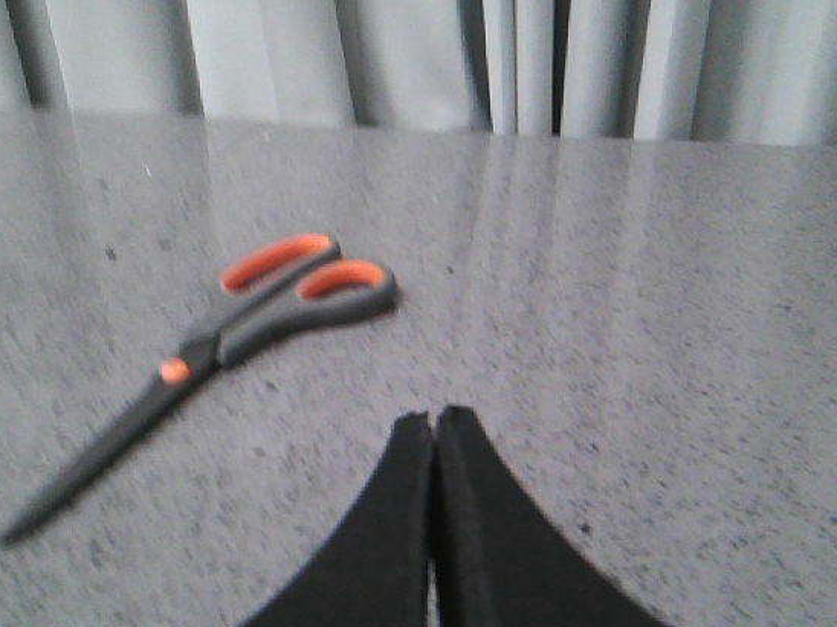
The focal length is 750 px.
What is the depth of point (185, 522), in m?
0.223
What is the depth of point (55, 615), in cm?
19.4
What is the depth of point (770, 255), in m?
0.398
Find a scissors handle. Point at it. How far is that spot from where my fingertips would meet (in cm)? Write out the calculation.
Where the fingertips would meet: pixel (442, 467), depth: about 11.7 cm
Scissors handle: pixel (352, 289), depth: about 35.8 cm
Ahead = object depth - fingertip depth = 35.8 - 11.7 = 24.1 cm
Right of the fingertips: about -4.2 cm
Down from the fingertips: about -2.0 cm
Straight-line distance = sqrt(ahead^2 + right^2 + down^2) = sqrt(24.1^2 + (-4.2)^2 + (-2.0)^2) = 24.5 cm
